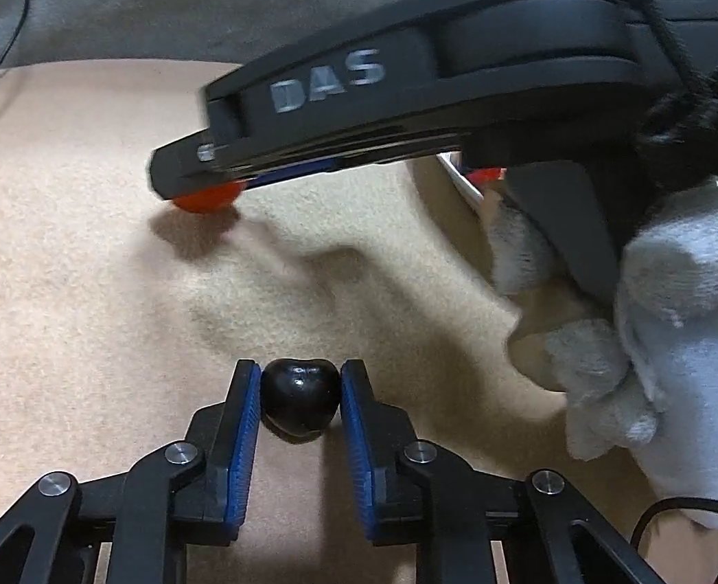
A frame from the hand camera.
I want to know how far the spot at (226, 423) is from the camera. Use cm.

about 8.9 cm

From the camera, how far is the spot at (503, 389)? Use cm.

about 16.6 cm

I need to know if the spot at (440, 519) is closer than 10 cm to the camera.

yes

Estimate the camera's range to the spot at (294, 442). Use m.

about 0.123 m

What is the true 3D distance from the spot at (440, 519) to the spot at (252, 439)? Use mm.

about 52 mm

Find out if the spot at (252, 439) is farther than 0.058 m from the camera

yes

